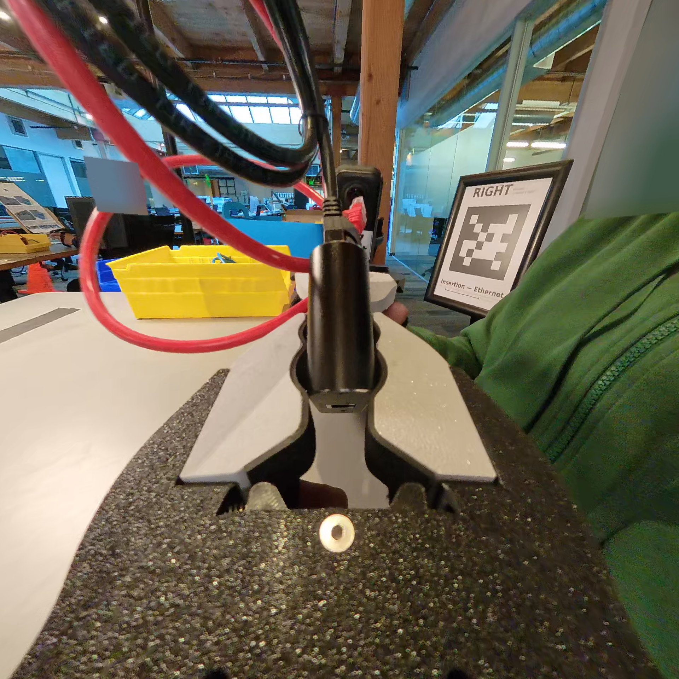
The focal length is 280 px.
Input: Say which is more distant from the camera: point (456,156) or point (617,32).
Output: point (456,156)
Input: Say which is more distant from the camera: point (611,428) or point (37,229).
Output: point (37,229)
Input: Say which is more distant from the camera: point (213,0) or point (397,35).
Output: point (213,0)
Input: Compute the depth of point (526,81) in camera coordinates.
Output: 11.0 feet
